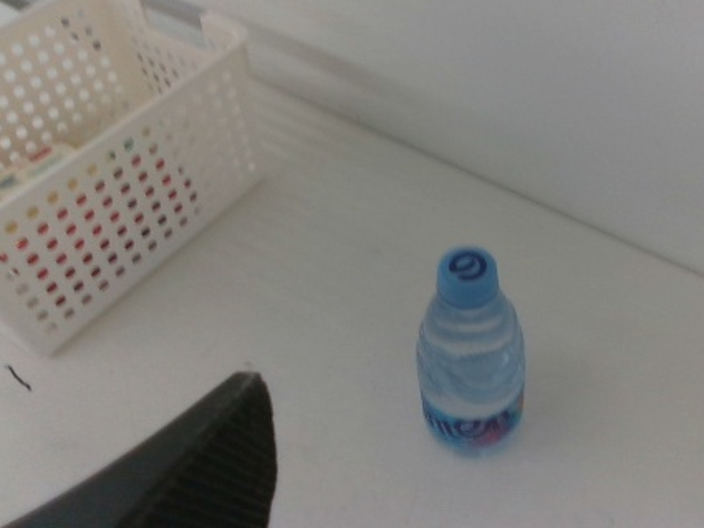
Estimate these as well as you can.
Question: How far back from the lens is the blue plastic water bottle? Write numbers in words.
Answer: Forty centimetres.

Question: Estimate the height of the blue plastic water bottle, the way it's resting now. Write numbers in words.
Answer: Seventeen centimetres.

